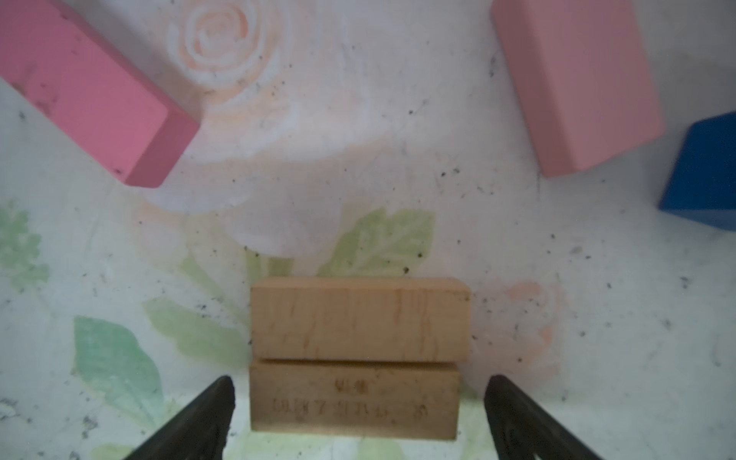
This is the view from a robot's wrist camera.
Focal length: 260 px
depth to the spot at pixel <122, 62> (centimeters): 8.6
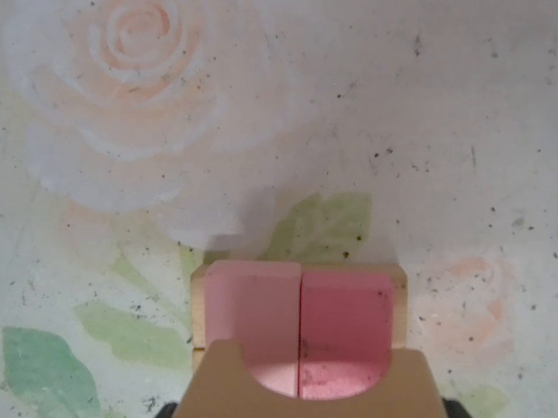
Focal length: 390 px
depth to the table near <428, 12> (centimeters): 13.2
